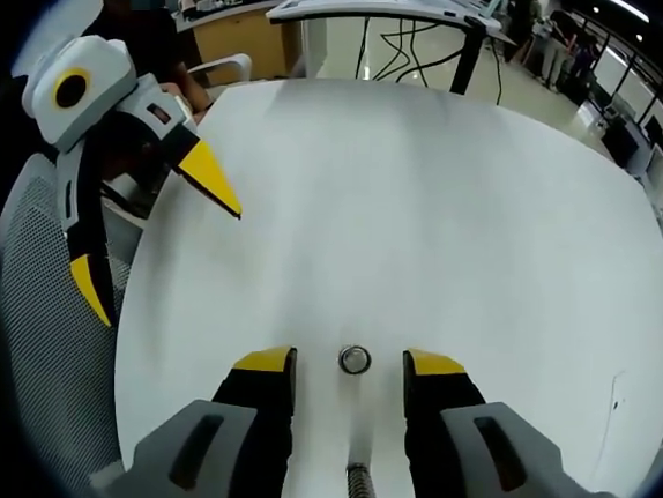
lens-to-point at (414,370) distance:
8.0 centimeters
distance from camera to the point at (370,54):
184.8 centimeters
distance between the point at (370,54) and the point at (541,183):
246.0 centimeters
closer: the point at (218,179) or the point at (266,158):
The point at (218,179)
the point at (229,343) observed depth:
16.4 centimeters
